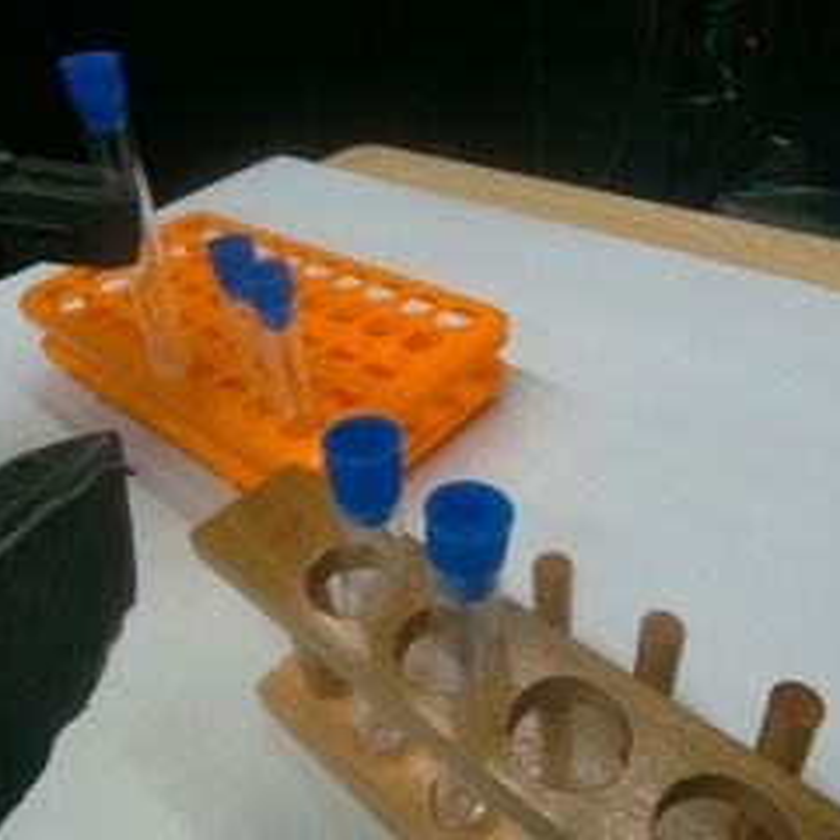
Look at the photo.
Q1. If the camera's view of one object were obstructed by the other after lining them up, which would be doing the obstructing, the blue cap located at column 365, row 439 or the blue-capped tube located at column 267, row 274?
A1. The blue cap

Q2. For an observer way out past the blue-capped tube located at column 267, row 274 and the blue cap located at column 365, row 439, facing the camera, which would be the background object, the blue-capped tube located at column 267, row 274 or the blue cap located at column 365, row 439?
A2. The blue cap

